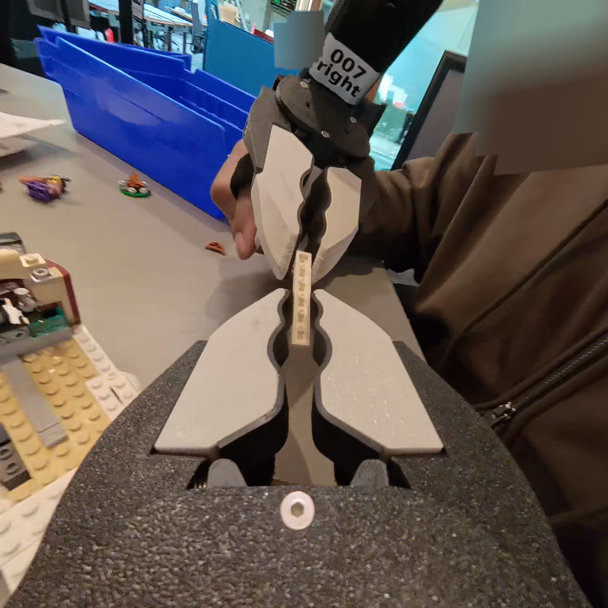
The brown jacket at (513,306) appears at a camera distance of 22 cm.
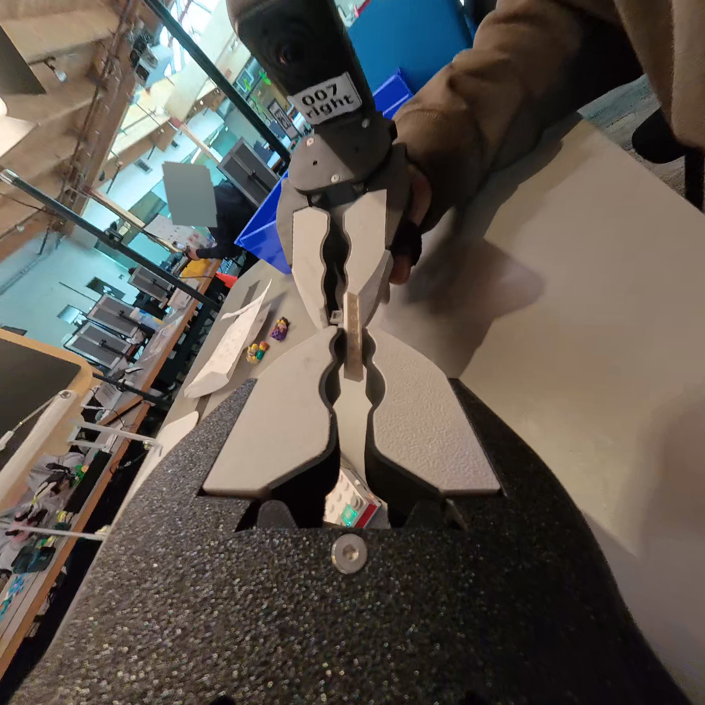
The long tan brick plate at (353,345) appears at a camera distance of 13 cm.
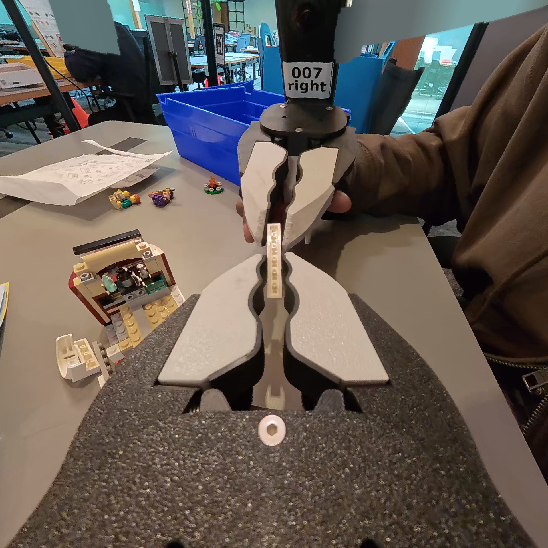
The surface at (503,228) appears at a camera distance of 21 cm.
